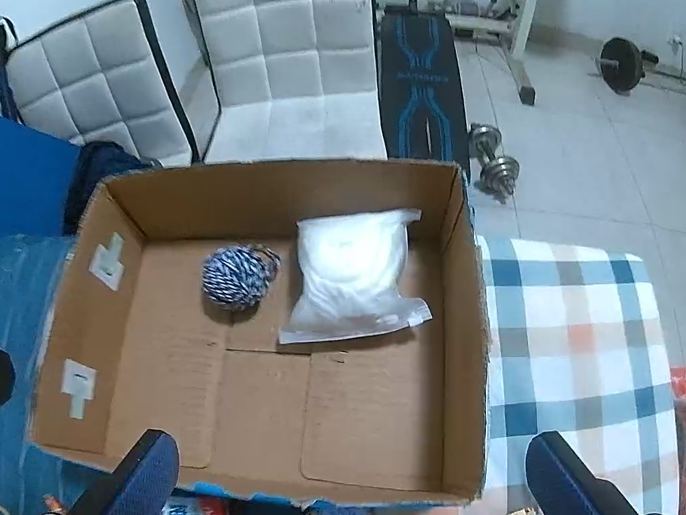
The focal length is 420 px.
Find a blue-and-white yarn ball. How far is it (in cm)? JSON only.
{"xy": [237, 276], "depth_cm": 34.8}
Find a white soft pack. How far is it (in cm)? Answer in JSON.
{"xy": [350, 276], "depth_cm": 33.1}
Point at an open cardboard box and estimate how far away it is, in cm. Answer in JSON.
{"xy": [462, 328], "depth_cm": 30.8}
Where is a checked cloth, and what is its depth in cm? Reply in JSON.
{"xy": [565, 328], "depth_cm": 36.9}
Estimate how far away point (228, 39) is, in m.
0.767
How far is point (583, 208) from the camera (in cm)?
127.1
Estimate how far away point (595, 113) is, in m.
1.471
